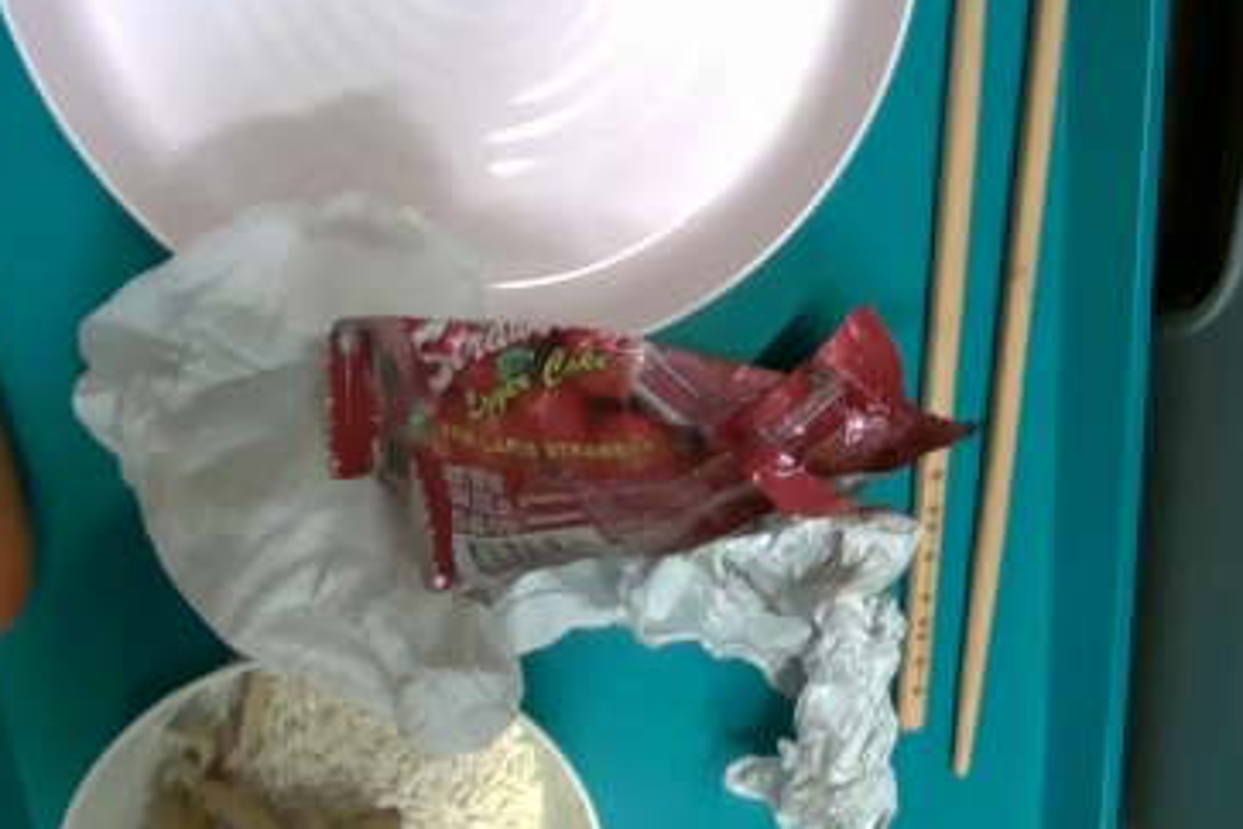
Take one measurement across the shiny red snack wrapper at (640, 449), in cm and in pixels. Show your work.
Real size ~ 13.0 cm
Edges: (333, 455), (953, 443)
Apparent size = sqrt((953 - 333)**2 + (455 - 443)**2) = 620 px
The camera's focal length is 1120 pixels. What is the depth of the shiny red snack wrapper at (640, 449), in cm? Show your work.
Depth = focal length * real size / apparent size = 1120 * 13.0 / 620 = 23.5 cm
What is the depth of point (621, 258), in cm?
25.4
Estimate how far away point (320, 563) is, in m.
0.213
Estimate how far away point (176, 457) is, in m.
0.219
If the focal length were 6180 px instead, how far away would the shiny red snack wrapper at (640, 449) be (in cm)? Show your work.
Depth = focal length * real size / apparent size = 6180 * 13.0 / 620 = 129.6 cm
